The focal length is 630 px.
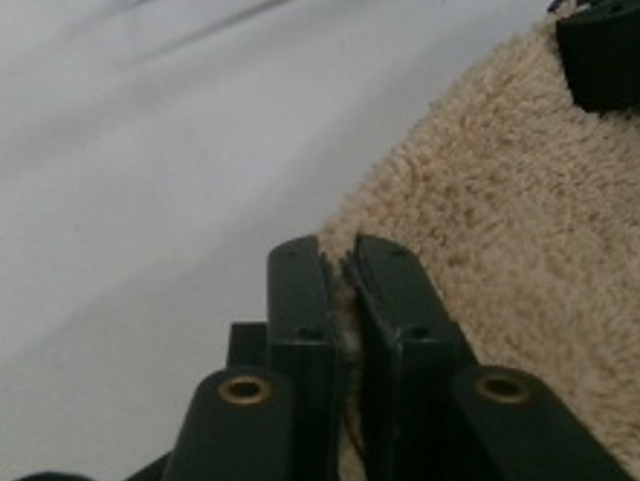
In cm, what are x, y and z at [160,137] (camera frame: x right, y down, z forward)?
(-4.0, -2.6, 15.4)

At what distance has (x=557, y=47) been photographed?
0.144m

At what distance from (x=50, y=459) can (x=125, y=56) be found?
0.352 feet

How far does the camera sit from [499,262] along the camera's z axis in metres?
0.131

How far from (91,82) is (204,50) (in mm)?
34

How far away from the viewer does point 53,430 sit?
10.9 cm

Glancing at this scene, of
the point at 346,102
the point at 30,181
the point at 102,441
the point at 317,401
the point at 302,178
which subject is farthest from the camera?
the point at 346,102

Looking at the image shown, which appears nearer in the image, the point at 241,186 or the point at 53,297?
the point at 53,297

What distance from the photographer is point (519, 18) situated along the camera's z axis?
23.1 cm

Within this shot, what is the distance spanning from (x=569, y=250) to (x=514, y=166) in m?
0.025

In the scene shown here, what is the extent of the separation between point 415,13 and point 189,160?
0.106 meters

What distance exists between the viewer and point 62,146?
0.145 metres

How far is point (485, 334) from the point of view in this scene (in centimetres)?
12.6

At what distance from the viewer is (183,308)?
13.0cm

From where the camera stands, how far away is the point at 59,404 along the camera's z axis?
112mm

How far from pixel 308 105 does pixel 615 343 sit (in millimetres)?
96

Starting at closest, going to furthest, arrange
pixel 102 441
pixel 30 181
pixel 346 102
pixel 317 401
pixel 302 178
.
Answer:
pixel 317 401 < pixel 102 441 < pixel 30 181 < pixel 302 178 < pixel 346 102

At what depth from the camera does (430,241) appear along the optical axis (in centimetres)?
12.2

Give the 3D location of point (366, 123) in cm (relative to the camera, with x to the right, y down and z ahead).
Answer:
(1.2, -3.3, 17.8)

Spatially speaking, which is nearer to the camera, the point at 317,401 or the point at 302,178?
the point at 317,401

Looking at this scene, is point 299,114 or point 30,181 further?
point 299,114

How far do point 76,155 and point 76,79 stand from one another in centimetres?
2.6

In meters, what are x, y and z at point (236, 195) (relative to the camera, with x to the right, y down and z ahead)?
(-0.021, -0.011, 0.151)
